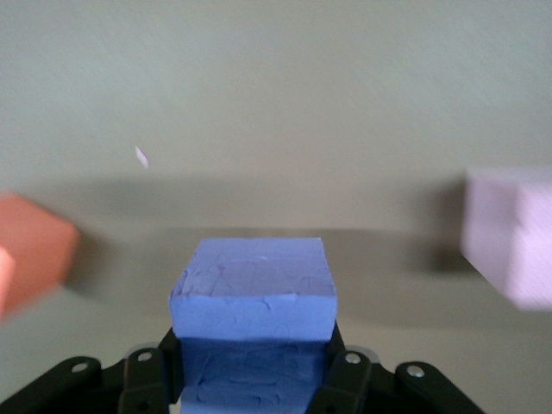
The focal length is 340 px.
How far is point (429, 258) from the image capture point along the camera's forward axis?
9.17 inches

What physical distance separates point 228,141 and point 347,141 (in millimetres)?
82

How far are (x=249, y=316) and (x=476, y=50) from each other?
0.20 metres

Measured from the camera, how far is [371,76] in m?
0.21

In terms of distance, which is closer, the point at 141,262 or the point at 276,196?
the point at 276,196

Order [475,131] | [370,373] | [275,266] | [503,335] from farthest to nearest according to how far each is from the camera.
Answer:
1. [503,335]
2. [475,131]
3. [275,266]
4. [370,373]

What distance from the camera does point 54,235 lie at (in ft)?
0.81

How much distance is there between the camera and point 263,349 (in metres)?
0.12

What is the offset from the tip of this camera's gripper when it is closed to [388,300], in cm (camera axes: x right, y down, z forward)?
(9.1, 0.4, 8.1)

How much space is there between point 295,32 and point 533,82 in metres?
0.15

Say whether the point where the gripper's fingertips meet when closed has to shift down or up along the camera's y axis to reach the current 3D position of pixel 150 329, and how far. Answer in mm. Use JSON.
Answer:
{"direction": "down", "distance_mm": 39}

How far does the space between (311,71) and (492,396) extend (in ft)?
0.89

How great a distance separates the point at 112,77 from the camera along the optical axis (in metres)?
0.23

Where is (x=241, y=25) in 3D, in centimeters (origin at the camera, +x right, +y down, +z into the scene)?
(-2.4, -11.9, 21.4)

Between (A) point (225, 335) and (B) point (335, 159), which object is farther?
(B) point (335, 159)

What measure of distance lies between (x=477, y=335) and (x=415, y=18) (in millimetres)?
219

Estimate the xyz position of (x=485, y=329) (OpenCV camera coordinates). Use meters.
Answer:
(0.148, 0.086, 0.238)

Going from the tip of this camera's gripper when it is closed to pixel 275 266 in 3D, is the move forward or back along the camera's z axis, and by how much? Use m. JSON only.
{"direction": "back", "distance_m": 0.026}

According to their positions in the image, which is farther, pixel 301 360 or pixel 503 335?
pixel 503 335

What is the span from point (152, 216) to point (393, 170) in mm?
179

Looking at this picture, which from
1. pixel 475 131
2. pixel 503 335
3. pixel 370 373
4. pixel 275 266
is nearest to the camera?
pixel 370 373

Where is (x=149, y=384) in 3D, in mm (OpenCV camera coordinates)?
(-37, 49, 94)

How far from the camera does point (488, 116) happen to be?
0.21 m

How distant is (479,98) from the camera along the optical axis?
20.4cm

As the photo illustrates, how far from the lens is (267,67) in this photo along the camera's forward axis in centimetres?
21.8

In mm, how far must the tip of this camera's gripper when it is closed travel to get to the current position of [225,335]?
48

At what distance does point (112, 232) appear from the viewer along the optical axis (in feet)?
0.86
